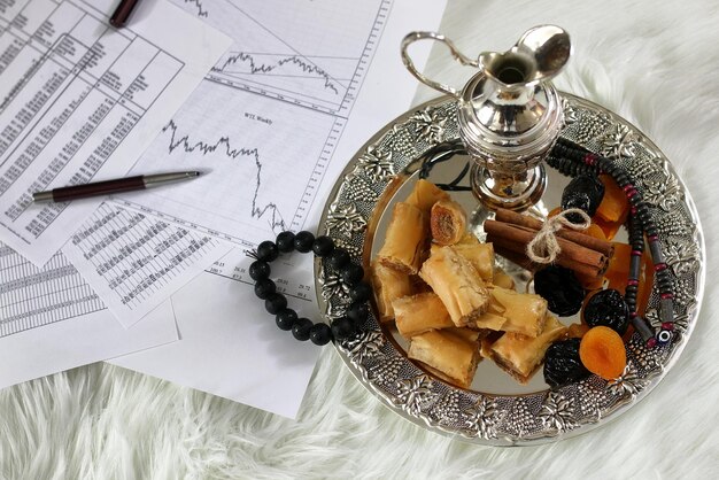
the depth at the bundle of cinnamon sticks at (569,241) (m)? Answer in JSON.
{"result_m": 0.850}
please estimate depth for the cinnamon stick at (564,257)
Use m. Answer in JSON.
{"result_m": 0.849}
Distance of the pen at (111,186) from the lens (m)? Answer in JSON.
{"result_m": 0.947}
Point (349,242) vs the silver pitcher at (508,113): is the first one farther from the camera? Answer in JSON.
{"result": true}
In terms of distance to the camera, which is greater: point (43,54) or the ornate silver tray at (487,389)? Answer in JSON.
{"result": "point (43,54)"}
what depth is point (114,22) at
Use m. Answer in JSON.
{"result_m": 0.994}
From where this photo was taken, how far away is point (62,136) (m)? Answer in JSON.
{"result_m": 0.976}
